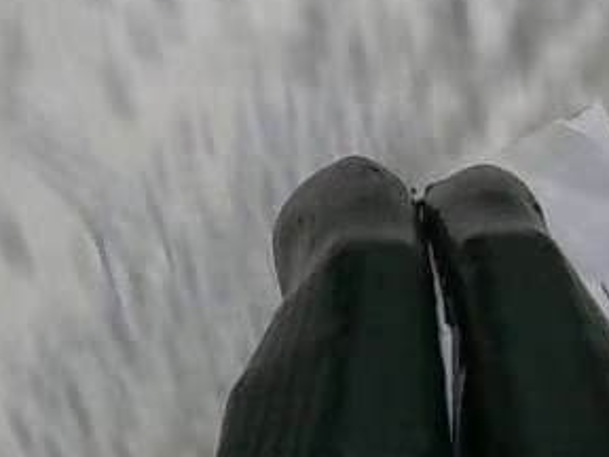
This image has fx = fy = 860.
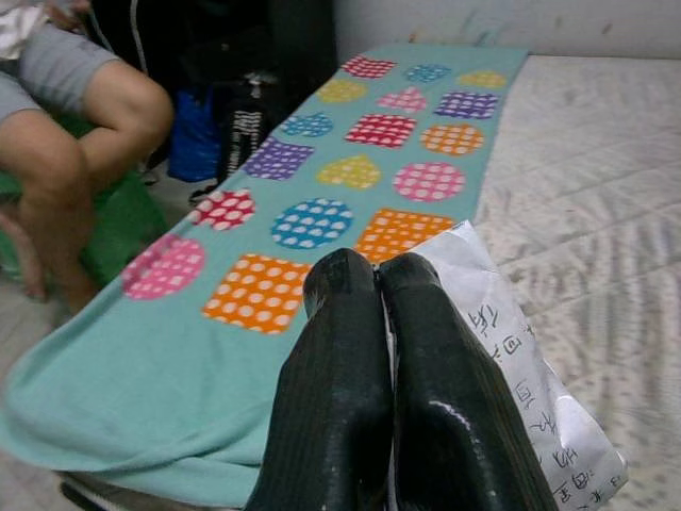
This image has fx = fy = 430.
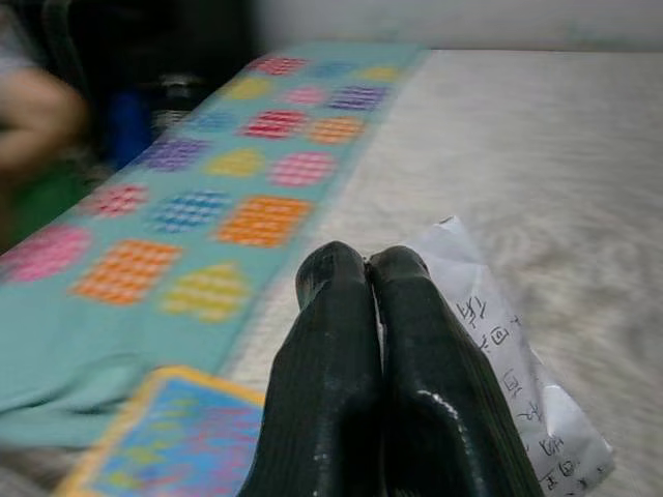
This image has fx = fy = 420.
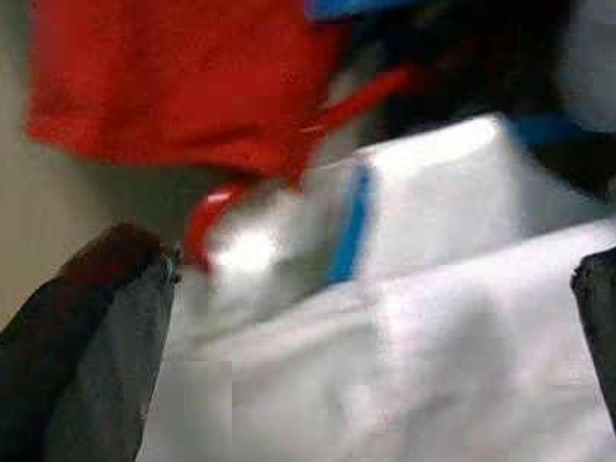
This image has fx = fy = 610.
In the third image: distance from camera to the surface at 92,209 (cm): 81.6
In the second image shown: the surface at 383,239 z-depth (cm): 67.5
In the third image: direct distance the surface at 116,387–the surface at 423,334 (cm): 52.7
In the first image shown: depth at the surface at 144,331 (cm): 15.7
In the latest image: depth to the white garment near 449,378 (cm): 15.1
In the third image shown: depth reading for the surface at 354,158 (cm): 84.5
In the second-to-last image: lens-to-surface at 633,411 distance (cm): 41.8
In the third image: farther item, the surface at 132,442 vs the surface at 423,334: surface at 132,442
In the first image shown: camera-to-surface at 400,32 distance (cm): 21.8
